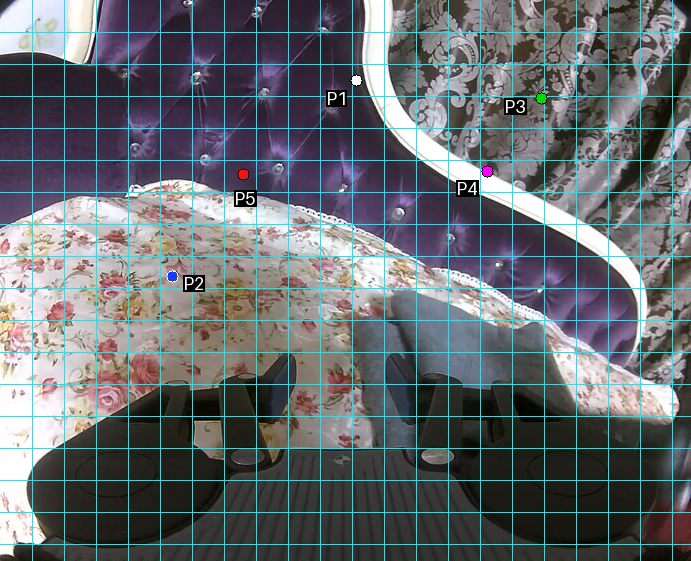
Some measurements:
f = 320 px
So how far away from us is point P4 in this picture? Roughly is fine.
47 cm
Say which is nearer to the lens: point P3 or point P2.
point P2
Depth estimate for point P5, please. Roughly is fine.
41 cm
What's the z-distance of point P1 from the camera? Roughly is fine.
38 cm
